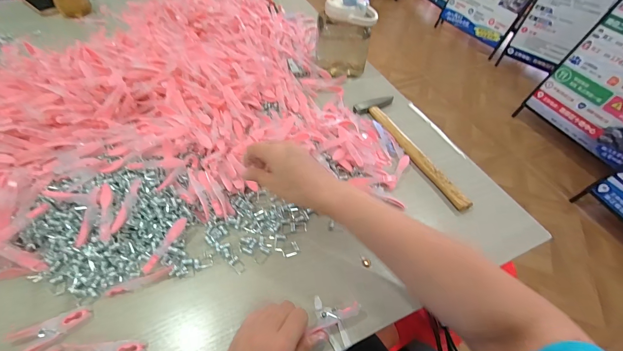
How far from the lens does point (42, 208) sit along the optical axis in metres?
0.38

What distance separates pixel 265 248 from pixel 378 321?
0.17 metres

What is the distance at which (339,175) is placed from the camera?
0.47m

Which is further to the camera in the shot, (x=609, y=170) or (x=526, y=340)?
(x=609, y=170)

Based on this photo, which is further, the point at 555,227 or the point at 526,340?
the point at 555,227

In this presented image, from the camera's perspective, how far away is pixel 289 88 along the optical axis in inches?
22.78

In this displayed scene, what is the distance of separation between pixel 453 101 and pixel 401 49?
581 mm

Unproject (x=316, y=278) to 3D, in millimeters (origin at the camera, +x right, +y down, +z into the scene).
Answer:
(7, 132, 370)

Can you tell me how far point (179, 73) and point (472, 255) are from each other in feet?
1.85

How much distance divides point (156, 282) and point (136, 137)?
0.742 ft

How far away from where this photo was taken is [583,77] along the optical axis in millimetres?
1437

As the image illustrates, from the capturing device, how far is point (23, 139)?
43.0 cm

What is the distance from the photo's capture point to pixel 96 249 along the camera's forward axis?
0.36 m

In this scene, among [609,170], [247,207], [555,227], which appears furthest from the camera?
[609,170]

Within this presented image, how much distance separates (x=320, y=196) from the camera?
314mm

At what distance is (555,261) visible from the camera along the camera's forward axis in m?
1.11

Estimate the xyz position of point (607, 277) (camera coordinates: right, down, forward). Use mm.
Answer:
(1209, 414, 1174)

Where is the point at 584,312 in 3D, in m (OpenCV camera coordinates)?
(0.986, 0.495, 1.040)

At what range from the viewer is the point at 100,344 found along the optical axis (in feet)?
1.01

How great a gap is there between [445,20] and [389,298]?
2660mm

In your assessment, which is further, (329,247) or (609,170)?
(609,170)

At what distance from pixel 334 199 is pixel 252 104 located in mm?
320

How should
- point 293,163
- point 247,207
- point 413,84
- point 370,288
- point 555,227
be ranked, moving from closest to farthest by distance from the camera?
point 293,163, point 370,288, point 247,207, point 555,227, point 413,84
